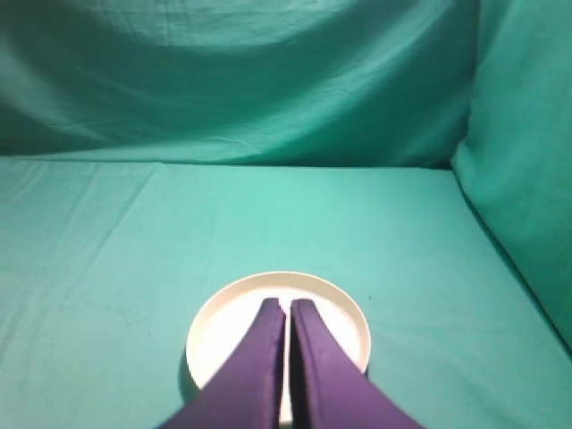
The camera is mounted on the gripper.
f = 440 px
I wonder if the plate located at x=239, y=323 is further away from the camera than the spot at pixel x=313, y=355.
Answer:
yes
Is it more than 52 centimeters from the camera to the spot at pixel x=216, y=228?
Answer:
yes
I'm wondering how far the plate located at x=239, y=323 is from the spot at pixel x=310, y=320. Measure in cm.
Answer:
40.6 centimeters
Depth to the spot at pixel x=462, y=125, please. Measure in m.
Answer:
0.754 meters
